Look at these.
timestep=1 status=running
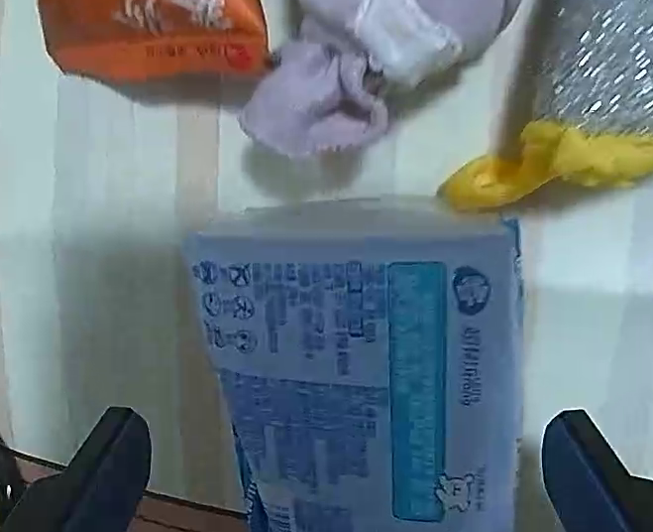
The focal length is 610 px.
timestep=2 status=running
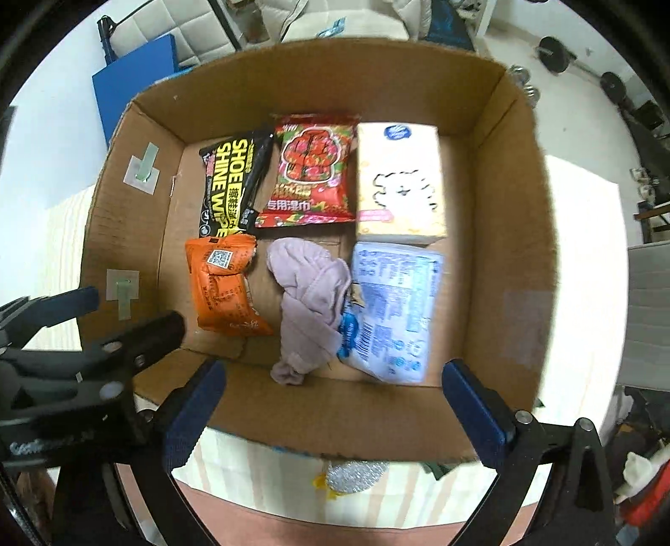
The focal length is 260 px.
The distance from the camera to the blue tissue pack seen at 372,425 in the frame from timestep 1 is 9 centimetres.
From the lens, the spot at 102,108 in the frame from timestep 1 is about 16 centimetres away.
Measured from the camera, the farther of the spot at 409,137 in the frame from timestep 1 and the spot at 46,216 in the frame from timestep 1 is the spot at 46,216 in the frame from timestep 1.
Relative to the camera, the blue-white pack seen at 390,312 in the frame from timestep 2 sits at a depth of 18 centimetres.
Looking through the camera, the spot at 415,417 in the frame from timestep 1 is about 9 centimetres away.
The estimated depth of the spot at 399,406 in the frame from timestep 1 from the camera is 9 centimetres.
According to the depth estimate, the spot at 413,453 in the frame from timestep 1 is 9 centimetres from the camera.
